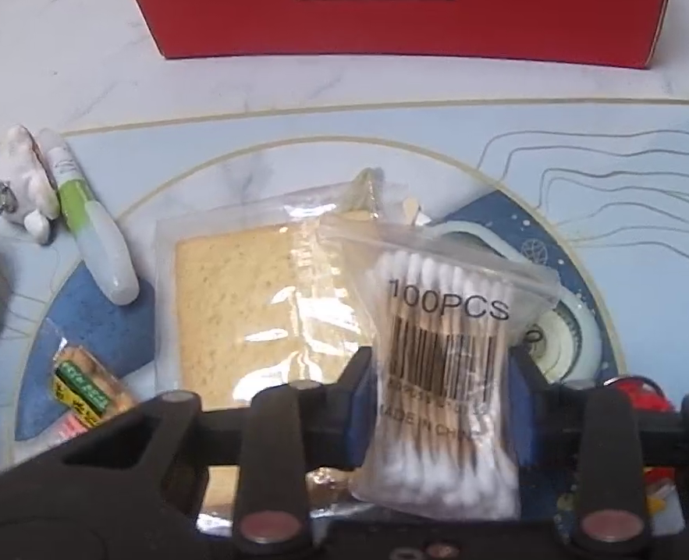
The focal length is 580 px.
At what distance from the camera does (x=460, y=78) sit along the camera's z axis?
27.6 centimetres

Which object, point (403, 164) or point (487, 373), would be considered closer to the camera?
point (487, 373)

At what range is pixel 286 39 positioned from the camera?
0.980 ft

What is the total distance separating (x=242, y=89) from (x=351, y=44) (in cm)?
6.4

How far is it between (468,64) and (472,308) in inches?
7.15

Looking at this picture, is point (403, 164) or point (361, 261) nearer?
point (361, 261)

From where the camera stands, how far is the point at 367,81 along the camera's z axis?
287 mm

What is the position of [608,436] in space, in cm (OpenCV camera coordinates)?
(3.7, 2.4, 7.6)

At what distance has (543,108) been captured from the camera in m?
0.26

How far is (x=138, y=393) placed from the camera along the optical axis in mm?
223

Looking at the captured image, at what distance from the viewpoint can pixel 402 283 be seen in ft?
0.50

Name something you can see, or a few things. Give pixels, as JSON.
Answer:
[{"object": "red toy", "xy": [637, 390]}]

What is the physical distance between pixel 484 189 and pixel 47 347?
209 millimetres

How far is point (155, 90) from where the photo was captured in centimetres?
32.0

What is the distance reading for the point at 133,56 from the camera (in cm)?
34.6

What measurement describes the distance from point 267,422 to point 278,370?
10.1 cm

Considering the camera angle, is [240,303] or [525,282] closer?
[525,282]

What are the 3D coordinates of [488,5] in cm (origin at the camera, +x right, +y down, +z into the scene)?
(6.6, -13.1, 24.9)
